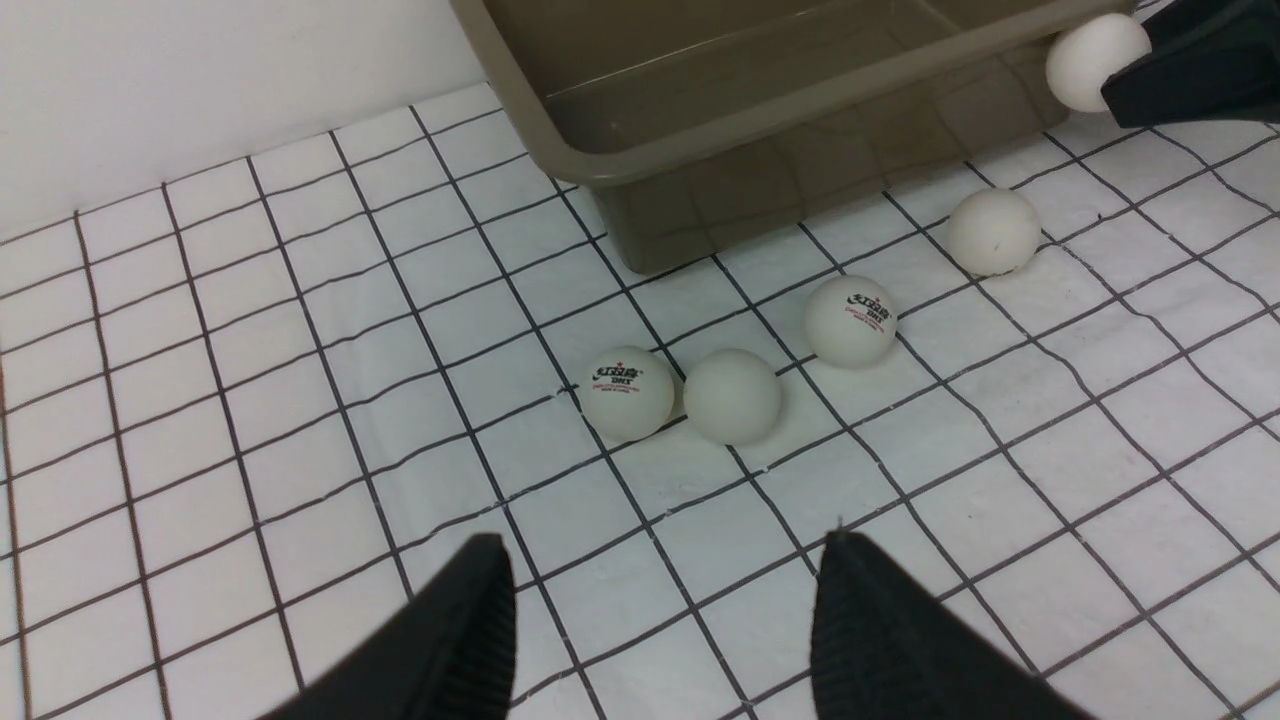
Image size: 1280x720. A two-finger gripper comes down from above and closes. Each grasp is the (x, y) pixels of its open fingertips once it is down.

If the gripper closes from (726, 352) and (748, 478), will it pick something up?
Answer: Yes

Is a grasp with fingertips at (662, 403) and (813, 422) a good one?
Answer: No

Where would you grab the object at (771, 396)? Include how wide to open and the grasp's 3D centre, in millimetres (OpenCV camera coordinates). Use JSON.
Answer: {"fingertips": [[703, 350], [754, 488]], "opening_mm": 72, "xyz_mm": [35, 18, 378]}

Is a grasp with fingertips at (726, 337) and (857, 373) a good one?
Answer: No

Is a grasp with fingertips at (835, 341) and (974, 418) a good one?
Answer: No

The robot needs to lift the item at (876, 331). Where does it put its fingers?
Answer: [[780, 325], [915, 353]]

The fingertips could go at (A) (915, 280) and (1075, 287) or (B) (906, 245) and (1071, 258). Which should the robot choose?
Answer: B

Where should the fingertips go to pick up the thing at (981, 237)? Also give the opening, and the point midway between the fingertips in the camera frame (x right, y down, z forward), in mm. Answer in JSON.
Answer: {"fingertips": [[917, 244], [1060, 254]], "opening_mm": 63, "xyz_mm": [160, -57, 422]}

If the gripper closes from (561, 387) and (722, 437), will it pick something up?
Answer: No

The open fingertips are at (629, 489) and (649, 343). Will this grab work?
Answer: Yes

